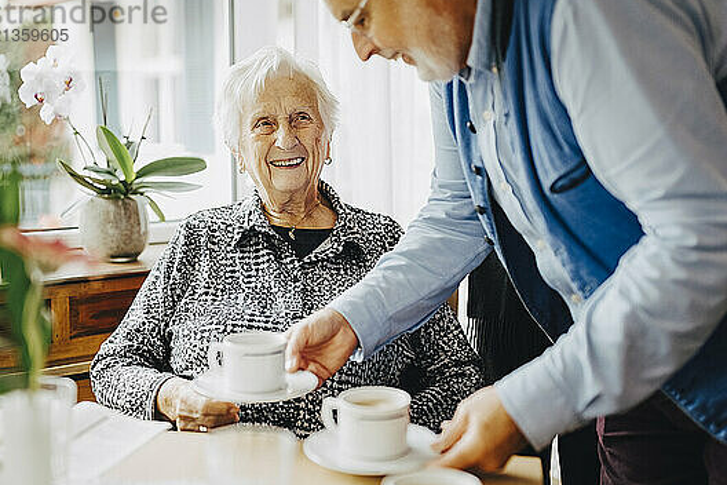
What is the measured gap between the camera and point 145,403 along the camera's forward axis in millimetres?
1710

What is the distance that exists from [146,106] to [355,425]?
1911 mm

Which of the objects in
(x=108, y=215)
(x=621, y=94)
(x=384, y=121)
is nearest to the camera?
(x=621, y=94)

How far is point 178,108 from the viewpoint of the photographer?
9.53ft

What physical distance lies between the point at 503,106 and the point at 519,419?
40cm

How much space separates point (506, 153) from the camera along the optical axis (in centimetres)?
117

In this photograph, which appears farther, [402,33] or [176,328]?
[176,328]

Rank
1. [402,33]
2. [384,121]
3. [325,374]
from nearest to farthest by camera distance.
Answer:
[402,33] < [325,374] < [384,121]

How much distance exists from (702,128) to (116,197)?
1.69 meters

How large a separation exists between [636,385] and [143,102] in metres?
2.16

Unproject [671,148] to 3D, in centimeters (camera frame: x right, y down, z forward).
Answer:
(30, -9, 88)

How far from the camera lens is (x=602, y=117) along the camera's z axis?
92 cm

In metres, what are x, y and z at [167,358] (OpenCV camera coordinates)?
(-0.41, 0.24, 1.90)

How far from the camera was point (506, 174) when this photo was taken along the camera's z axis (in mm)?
1193

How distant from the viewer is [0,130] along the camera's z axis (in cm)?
251

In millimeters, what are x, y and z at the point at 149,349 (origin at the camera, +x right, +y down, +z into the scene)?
(-437, 218, 1862)

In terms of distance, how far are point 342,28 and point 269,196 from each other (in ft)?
3.13

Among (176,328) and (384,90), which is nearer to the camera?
(176,328)

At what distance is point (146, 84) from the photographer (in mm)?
2817

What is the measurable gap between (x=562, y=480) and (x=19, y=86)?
1778 mm

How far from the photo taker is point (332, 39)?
2803mm

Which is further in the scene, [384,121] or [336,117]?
[384,121]

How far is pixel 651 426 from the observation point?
1333 millimetres
